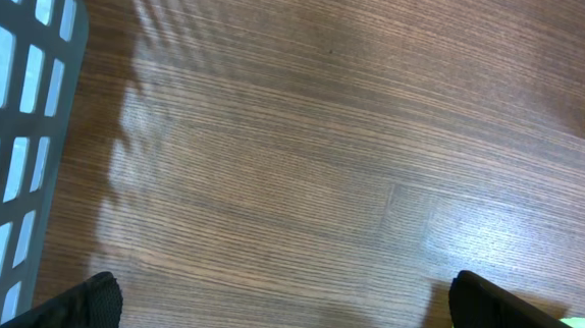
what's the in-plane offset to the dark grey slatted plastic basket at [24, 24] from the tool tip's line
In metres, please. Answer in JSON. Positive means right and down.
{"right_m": -0.110, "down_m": -0.068}
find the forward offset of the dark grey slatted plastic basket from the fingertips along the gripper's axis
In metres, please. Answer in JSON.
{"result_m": 0.079}
